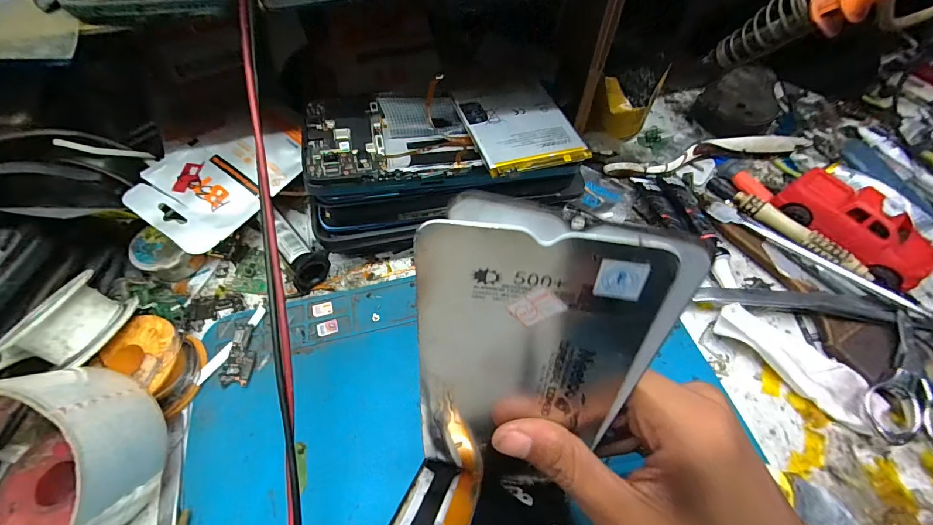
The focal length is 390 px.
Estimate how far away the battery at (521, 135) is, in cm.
23.7
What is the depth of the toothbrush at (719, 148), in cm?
32.3
